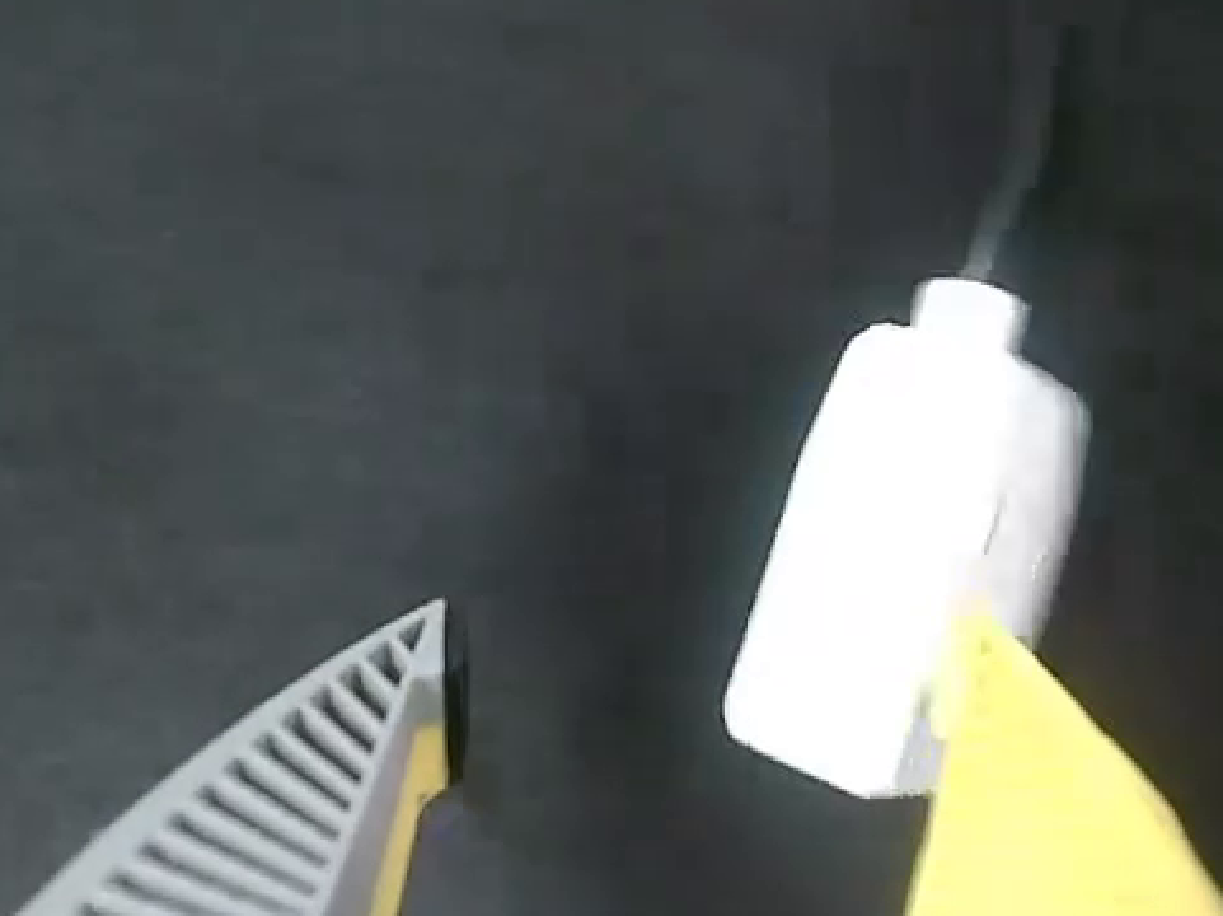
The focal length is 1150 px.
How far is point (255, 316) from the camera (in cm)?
15.4
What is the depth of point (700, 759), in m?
0.151
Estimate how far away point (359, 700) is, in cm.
11.4
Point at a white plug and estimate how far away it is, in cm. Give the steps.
Location: (936, 479)
Edges: (843, 788), (999, 290)
Apparent size = sqrt((999 - 843)**2 + (788 - 290)**2) = 522 px
Physical size ~ 5.3 cm
Distance from the camera = focal length * physical size / apparent size = 1150 * 5.3 / 522 = 11.7 cm
